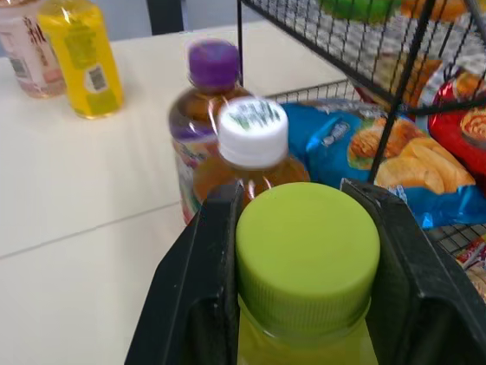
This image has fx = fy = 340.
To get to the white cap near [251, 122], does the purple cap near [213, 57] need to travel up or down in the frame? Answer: down
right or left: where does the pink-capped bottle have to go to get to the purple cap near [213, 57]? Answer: right
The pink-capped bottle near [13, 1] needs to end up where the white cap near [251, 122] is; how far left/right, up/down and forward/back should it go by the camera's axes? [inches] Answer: right 10.3, down 6.0, back 8.5
